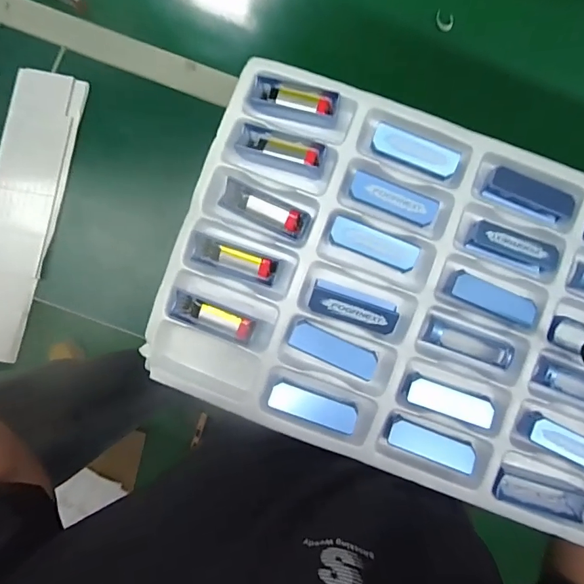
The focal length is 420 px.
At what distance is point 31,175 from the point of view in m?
0.53

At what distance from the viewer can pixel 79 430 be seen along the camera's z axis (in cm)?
61.3

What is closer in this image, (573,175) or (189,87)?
(573,175)

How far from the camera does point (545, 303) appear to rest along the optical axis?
36.0 cm

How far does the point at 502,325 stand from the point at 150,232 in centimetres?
40.9

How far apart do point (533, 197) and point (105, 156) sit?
0.48 m

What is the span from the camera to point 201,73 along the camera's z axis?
53.8 cm

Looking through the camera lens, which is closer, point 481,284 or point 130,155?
point 481,284

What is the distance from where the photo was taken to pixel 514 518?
36.6cm

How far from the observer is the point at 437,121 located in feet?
1.21

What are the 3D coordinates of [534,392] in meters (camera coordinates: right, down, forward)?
(0.224, 0.091, 0.365)

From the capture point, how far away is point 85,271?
0.53 meters

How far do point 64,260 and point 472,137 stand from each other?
1.558 feet

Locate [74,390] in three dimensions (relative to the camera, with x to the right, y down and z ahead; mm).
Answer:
(-289, 132, 612)

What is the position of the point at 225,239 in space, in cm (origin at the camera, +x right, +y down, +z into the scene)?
(-5.6, -4.8, 38.3)

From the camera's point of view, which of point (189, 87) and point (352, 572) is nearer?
point (352, 572)

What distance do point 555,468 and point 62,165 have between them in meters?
0.63

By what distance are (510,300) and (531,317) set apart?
2.2cm

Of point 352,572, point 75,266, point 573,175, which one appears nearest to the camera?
point 352,572

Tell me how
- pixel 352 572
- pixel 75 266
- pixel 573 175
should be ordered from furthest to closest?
pixel 75 266 > pixel 573 175 > pixel 352 572

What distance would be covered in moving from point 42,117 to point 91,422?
39.9 centimetres

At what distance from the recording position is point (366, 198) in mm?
363

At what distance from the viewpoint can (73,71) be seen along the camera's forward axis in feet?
1.77
